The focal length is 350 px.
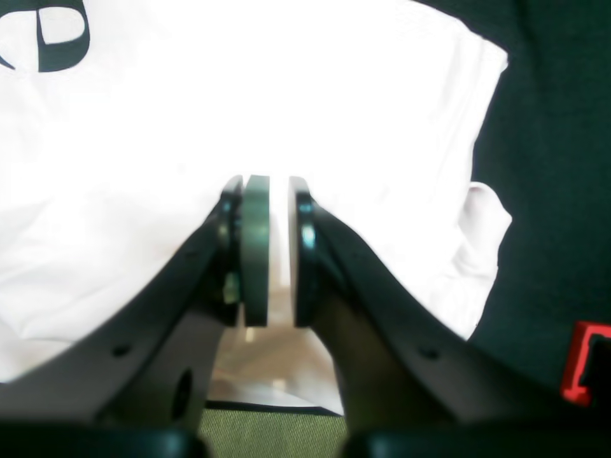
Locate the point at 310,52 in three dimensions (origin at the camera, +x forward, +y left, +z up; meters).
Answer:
(0.154, -0.002, 0.078)

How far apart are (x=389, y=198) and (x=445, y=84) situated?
2.24 inches

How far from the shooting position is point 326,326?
9.1cm

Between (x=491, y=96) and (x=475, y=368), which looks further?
(x=491, y=96)

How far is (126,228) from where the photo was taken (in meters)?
0.143

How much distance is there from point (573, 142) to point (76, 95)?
0.245m

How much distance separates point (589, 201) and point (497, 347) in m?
0.091

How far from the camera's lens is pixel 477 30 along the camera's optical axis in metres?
0.182

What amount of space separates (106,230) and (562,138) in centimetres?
22.8

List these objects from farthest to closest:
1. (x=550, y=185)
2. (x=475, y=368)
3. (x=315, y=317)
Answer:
(x=550, y=185) > (x=315, y=317) > (x=475, y=368)

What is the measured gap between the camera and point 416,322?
0.067m

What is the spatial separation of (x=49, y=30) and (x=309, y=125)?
134 millimetres

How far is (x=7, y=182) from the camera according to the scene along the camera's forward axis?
0.461 ft

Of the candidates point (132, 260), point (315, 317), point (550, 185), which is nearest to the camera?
point (315, 317)

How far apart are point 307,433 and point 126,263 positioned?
0.131m

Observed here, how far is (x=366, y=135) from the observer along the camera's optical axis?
15.7cm

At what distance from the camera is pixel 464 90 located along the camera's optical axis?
16.1 cm

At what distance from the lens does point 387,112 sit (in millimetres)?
158

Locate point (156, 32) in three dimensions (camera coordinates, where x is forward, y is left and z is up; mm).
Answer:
(148, 66, 87)

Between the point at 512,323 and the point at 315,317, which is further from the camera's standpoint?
the point at 512,323

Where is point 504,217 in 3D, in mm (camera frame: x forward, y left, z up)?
(189, -101, 6)

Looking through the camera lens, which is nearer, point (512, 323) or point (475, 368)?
point (475, 368)

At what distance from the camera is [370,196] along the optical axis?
0.153 metres
